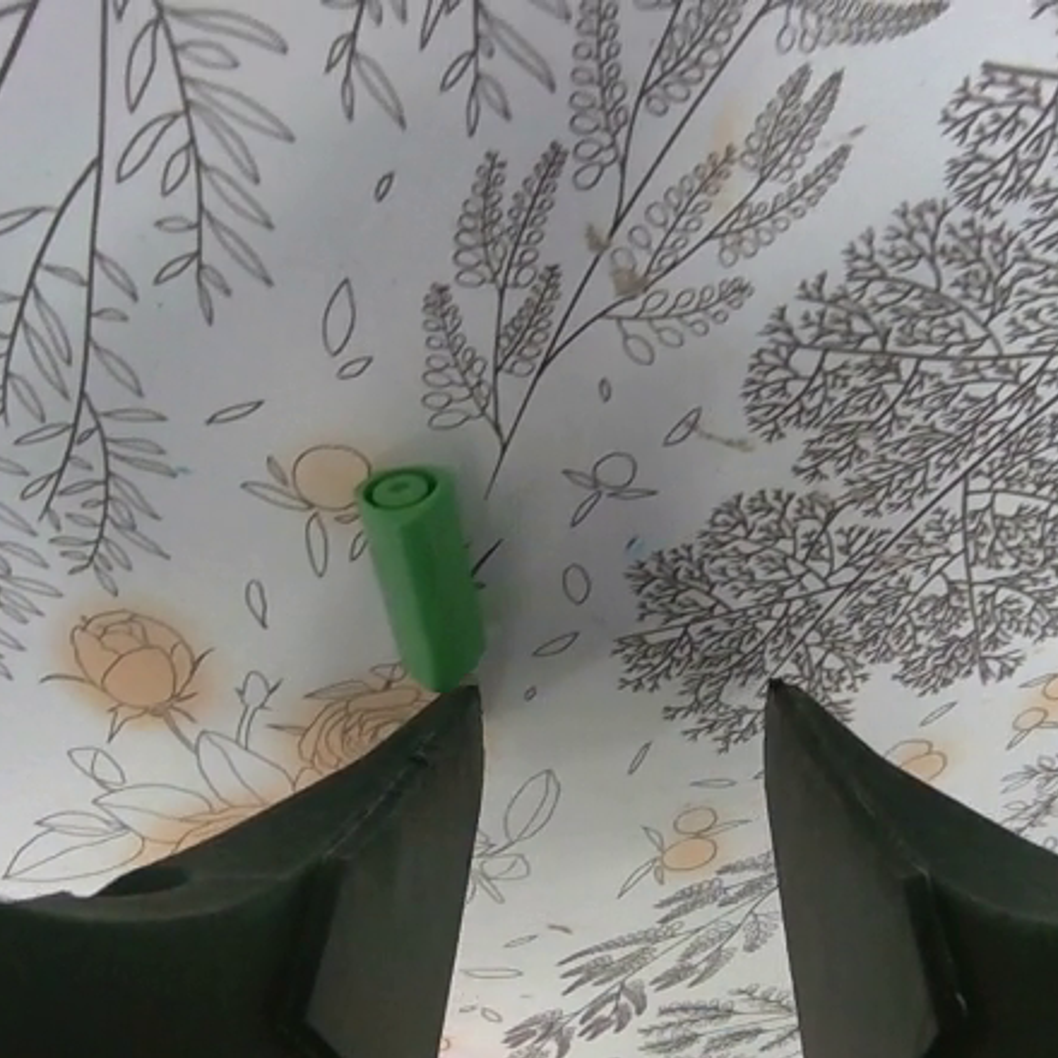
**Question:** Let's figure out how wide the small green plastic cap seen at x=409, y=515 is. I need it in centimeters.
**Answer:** Probably around 1.1 centimeters.

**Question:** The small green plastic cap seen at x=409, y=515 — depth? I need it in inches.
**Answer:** Approximately 4.6 inches.

